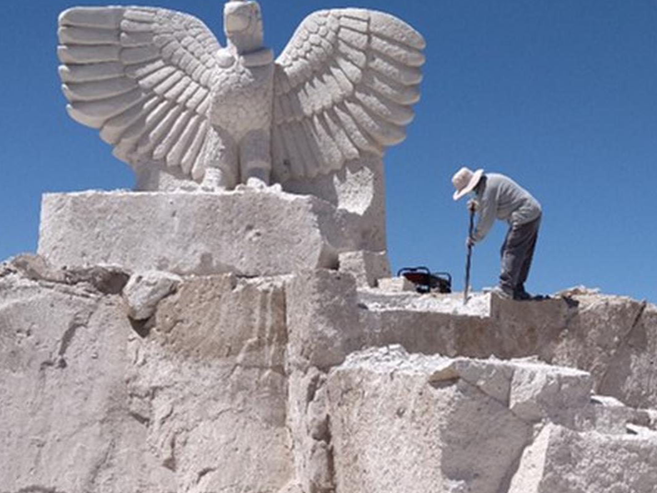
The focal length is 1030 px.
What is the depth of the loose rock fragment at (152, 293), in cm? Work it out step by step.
Opposite edges: (122, 289), (177, 289)
Actual span ≈ 31.6 cm
Span in pixels = 177 − 122 = 55 px
Distance from the camera = focal length × actual span ÷ span in pixels = 1030 × 31.6 ÷ 55 = 591.8 cm
